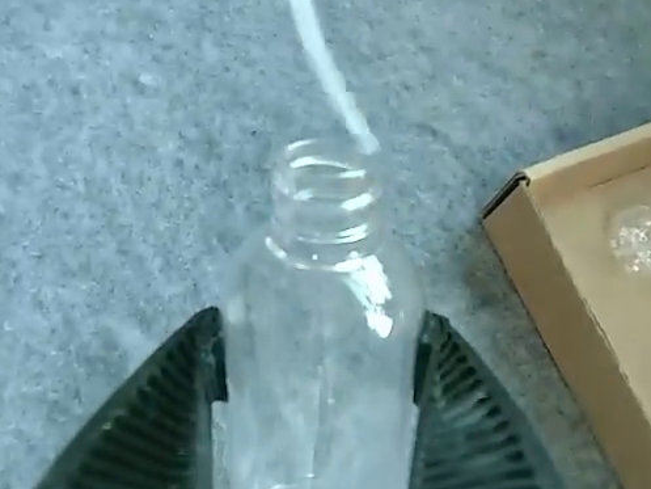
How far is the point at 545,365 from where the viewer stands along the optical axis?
23.2cm

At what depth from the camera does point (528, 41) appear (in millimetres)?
294

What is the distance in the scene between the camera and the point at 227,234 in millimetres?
232

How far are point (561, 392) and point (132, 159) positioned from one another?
0.191 m

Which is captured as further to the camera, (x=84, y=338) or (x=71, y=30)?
(x=71, y=30)

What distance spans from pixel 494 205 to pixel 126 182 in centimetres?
14.7

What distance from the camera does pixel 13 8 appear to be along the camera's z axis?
0.838 ft

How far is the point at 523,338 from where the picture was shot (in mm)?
234

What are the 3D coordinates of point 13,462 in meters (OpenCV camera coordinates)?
(-0.098, 0.068, 0.193)

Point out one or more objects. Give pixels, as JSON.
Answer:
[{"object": "clear bottle", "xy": [322, 310]}]

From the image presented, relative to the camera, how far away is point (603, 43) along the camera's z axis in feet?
0.989

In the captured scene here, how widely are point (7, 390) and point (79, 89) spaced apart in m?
0.121

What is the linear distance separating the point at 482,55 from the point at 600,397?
0.546 ft

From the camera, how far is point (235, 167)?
244 mm

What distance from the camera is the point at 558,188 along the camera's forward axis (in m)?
0.240

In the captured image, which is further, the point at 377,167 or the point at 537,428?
the point at 377,167

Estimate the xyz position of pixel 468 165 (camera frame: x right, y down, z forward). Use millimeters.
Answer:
(64, -35, 261)

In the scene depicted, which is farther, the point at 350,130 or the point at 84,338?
the point at 350,130
